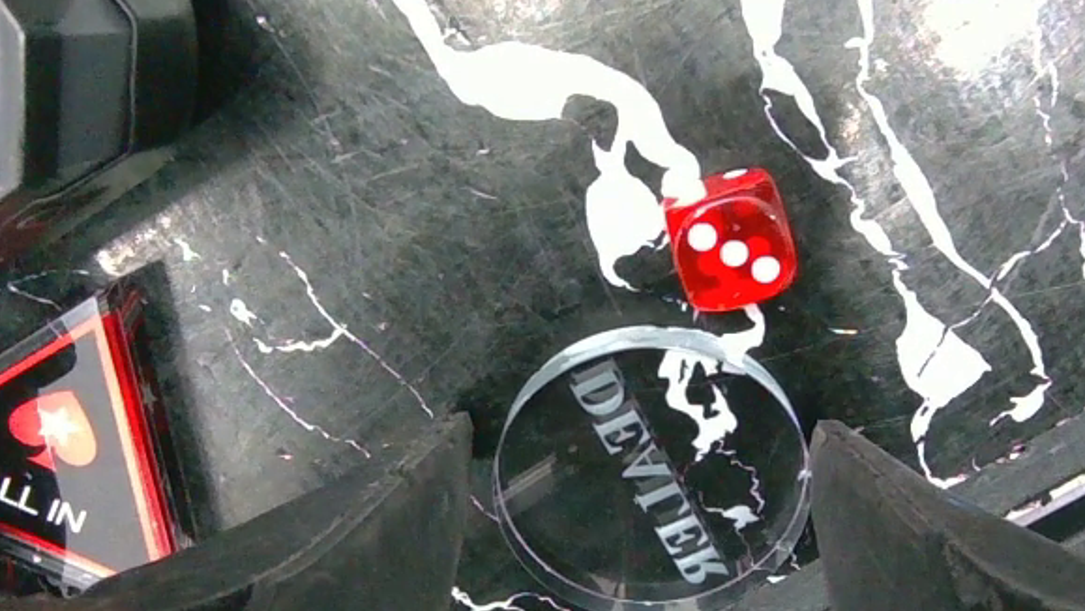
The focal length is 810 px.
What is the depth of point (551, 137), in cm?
13.1
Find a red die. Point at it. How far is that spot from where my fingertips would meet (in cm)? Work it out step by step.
Where the fingertips would meet: at (635, 438), depth ≈ 14.9 cm
Red die: at (731, 237), depth ≈ 11.9 cm
Forward = object depth - fingertip depth = 11.9 - 14.9 = -3.0 cm
Right of the fingertips ≈ 1.5 cm
Down from the fingertips ≈ -3.3 cm
Distance = sqrt(forward^2 + right^2 + down^2) = sqrt((-3.0)^2 + 1.5^2 + (-3.3)^2) = 4.7 cm
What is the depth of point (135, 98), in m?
0.097
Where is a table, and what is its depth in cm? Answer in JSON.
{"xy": [1031, 109], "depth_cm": 12.9}
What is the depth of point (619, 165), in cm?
13.3
